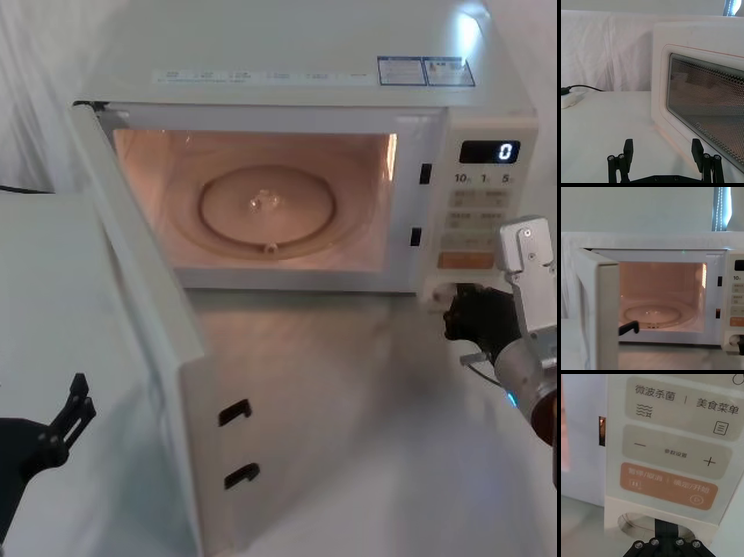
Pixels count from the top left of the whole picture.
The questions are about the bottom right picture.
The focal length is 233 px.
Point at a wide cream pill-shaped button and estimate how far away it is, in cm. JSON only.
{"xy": [633, 523], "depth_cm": 17.0}
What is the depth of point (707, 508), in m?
0.14
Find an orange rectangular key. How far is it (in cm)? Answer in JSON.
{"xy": [669, 485], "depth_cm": 14.0}
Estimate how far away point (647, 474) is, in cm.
13.9
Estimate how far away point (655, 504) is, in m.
0.15
